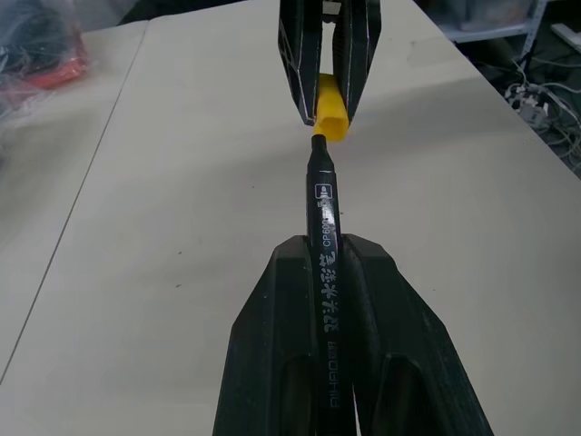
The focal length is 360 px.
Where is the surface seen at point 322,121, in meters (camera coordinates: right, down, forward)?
(0.011, -0.034, 0.125)

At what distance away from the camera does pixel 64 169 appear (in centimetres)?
34.3

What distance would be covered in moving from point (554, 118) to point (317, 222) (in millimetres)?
1315

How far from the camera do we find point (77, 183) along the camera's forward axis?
1.069 feet

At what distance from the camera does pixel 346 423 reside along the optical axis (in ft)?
0.226

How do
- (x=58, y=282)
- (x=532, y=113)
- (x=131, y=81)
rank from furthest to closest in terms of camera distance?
(x=532, y=113) > (x=131, y=81) > (x=58, y=282)

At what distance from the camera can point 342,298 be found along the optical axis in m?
0.081

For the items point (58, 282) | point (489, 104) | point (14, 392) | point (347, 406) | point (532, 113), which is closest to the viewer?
point (347, 406)

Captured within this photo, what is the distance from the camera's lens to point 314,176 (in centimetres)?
10.6

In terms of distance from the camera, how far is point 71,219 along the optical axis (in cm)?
29.6

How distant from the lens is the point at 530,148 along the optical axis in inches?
10.75

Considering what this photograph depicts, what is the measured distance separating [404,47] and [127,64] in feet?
1.173

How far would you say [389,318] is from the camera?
0.063m

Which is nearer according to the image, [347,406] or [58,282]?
[347,406]

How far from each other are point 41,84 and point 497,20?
1.277 m

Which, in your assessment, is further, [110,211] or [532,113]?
[532,113]

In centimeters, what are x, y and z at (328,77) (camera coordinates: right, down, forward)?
(1.5, -5.7, 14.2)

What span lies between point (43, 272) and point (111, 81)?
0.290 m

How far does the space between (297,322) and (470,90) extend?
348 millimetres

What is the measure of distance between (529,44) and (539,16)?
76 millimetres

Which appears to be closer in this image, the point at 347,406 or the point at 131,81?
the point at 347,406

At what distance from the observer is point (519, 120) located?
0.296 metres

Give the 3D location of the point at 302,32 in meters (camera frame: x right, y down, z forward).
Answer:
(0.005, -0.070, 0.132)
